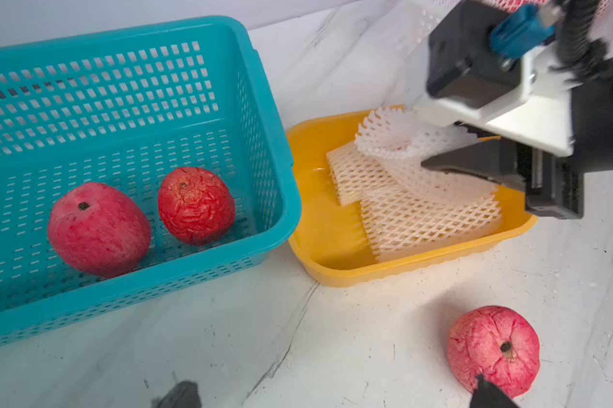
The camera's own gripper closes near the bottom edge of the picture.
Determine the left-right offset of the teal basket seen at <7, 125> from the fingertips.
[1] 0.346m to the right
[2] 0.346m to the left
[2] 0.346m to the left
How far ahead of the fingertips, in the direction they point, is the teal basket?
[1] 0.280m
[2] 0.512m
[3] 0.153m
[1] 0.280m
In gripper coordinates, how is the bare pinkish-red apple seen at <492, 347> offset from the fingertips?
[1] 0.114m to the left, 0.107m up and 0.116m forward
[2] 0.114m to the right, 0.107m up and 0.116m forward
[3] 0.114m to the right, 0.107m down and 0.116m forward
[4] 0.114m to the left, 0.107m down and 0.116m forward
[3] 0.114m to the right, 0.107m down and 0.116m forward
